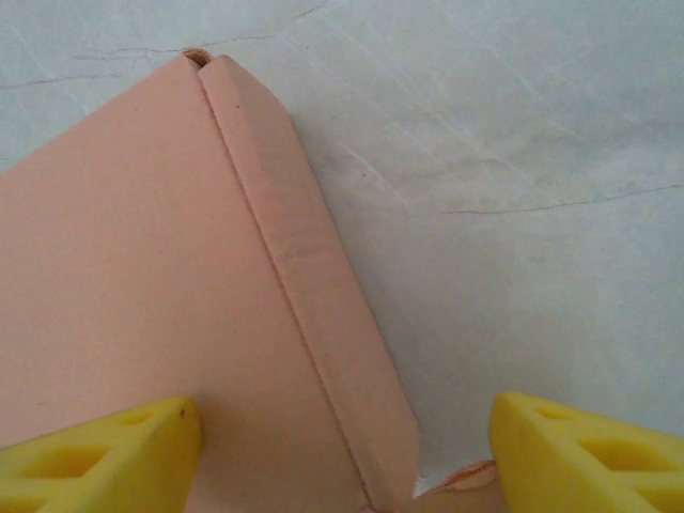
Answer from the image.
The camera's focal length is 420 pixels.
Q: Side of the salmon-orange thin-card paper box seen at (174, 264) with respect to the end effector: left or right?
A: Left
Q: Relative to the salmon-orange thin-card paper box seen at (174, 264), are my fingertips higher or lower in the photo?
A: Lower
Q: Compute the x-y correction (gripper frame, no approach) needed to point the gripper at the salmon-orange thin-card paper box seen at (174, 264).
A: 37 mm left, 31 mm up
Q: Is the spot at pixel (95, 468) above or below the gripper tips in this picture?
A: Below
